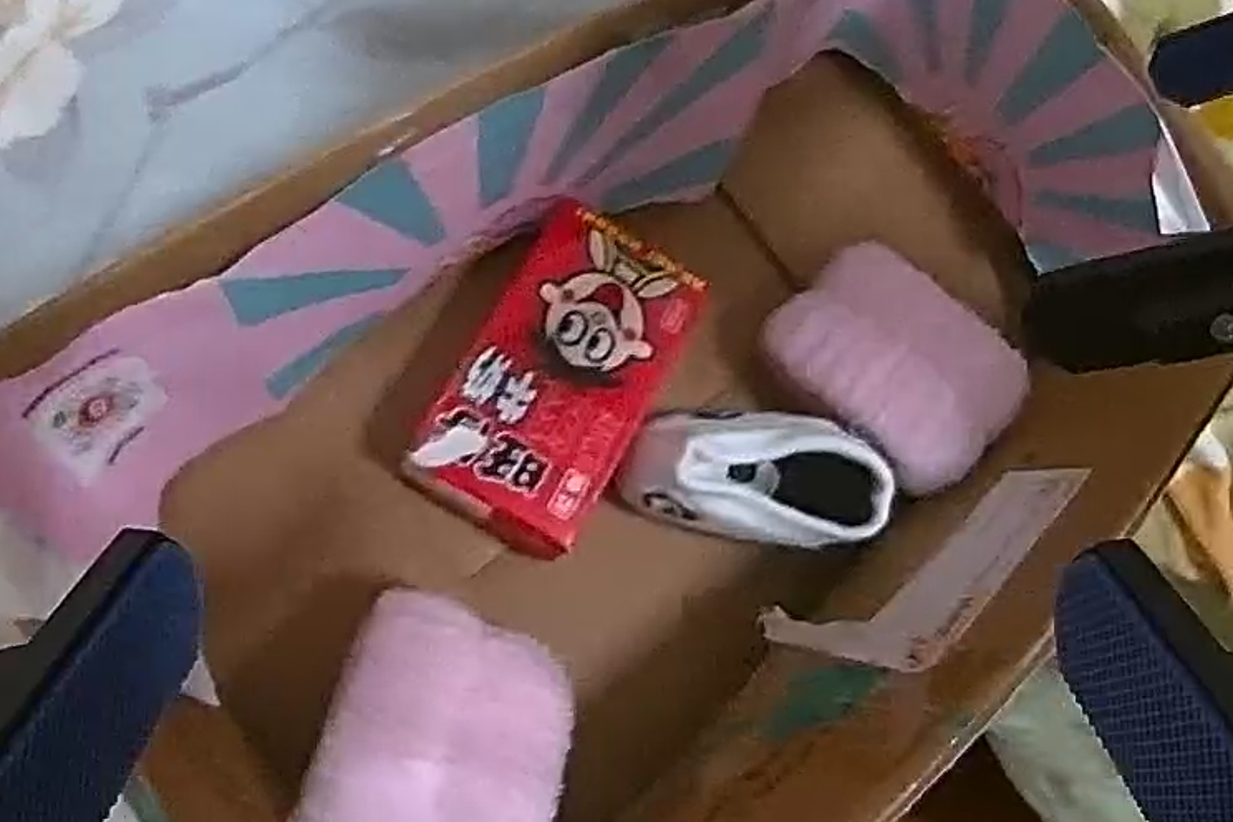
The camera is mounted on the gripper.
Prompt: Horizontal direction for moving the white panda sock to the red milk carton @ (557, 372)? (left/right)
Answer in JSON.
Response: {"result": "left"}

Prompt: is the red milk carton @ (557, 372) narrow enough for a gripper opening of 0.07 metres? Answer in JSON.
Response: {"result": true}

